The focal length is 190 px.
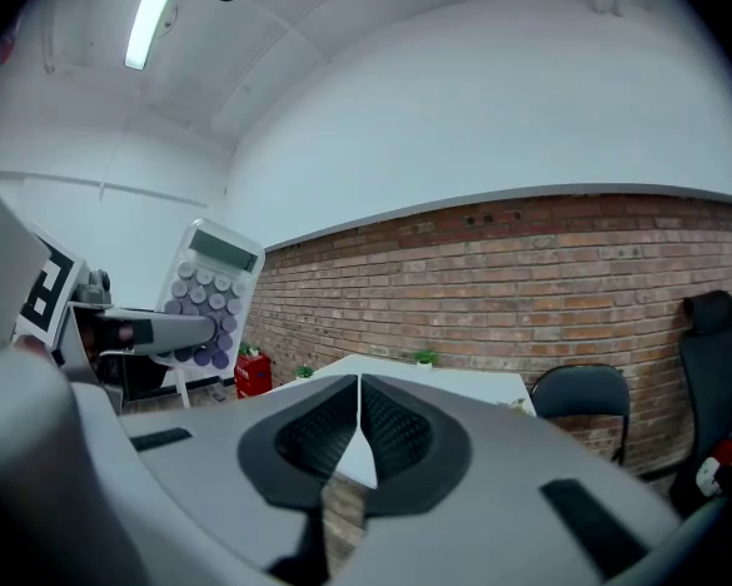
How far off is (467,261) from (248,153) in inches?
90.11

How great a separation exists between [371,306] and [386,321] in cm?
10.9

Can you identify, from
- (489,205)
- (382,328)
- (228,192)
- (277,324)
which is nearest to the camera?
(489,205)

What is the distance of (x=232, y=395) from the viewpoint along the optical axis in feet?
5.341

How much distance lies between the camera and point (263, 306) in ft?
4.944

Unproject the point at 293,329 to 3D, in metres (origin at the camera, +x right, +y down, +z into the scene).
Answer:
(-0.514, 0.267, 1.283)

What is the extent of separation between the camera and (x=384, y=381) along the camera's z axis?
3.92 inches

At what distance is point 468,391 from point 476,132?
935 mm

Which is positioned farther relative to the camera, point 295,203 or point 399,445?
point 295,203

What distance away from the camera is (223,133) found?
4.985ft

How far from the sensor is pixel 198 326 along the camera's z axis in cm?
13.2

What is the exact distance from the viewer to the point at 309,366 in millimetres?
1201

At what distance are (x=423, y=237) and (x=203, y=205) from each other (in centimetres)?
236.7

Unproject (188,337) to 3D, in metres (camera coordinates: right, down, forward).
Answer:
(-0.149, 0.040, 0.121)

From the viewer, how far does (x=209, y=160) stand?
1.560 meters

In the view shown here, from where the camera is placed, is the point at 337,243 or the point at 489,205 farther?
the point at 337,243

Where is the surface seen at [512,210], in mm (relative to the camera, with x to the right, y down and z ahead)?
(580, -314, 600)

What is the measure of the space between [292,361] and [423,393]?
4.673ft

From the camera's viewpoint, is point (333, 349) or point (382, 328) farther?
point (333, 349)

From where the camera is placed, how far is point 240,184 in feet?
5.058

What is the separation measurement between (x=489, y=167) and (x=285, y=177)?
1.208 meters

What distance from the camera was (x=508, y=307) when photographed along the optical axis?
630 mm

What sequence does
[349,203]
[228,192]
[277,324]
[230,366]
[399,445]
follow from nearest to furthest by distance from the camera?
[399,445] < [230,366] < [349,203] < [277,324] < [228,192]
